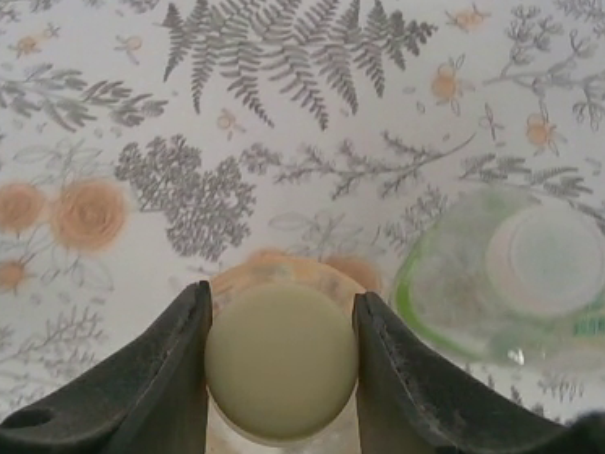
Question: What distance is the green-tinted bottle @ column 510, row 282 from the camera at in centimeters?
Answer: Roughly 19 centimetres.

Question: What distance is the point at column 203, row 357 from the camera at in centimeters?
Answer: Roughly 12 centimetres.

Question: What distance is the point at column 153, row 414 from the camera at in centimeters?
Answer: Roughly 8 centimetres.

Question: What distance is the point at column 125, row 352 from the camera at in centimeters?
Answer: Roughly 10 centimetres.

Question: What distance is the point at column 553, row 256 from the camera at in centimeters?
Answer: Roughly 19 centimetres.

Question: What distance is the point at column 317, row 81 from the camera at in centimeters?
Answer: Roughly 36 centimetres.

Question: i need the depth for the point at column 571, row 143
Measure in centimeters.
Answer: I'd estimate 35 centimetres.

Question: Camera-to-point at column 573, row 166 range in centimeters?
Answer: 35 centimetres.

